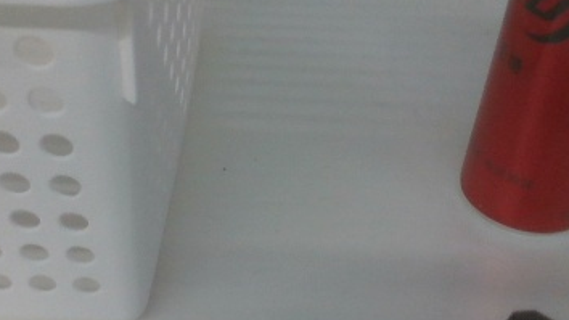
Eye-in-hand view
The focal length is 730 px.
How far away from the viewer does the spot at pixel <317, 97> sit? roughly 397 mm
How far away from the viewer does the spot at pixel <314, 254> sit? roughly 300 mm
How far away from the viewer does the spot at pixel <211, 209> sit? roughly 319 mm
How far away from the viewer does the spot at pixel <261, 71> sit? roughly 415 mm
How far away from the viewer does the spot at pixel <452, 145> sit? roughly 368 mm
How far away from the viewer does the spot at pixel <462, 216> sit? roughly 326 mm
